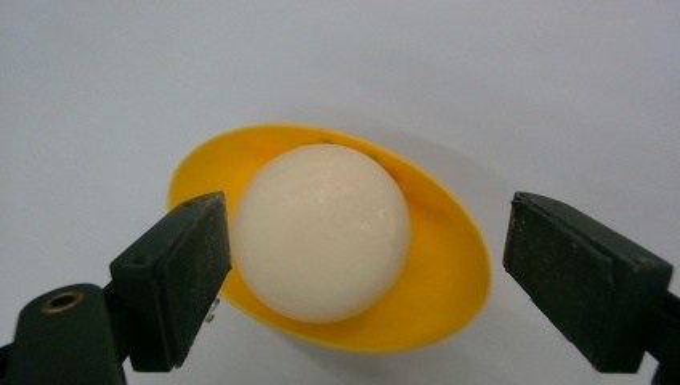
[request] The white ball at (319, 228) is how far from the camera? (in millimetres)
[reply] Around 121 millimetres.
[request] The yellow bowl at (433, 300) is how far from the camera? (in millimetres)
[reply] Around 130 millimetres.
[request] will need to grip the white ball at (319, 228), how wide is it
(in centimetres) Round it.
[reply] About 6 centimetres.
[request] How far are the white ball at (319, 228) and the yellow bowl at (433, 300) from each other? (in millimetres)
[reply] Straight line: 51 millimetres.
